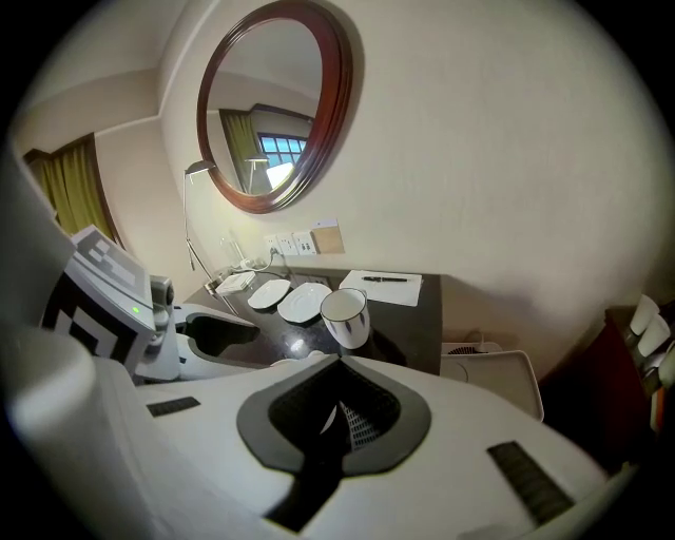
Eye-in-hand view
what is distance between the spot at pixel (316, 131) and the spot at pixel (446, 227)
(a) 78.2 centimeters
(b) 9.6 centimeters
(c) 19.3 centimeters
(d) 38.9 centimeters
Answer:
d
Work out which of the spot at pixel (446, 227) and the spot at pixel (231, 309) is closer to the camera.
(a) the spot at pixel (231, 309)
(b) the spot at pixel (446, 227)
Answer:
b
how far is it the spot at pixel (231, 309) to the spot at pixel (290, 371)
(a) 89.6 centimeters
(b) 54.4 centimeters
(c) 147.6 centimeters
Answer:
b
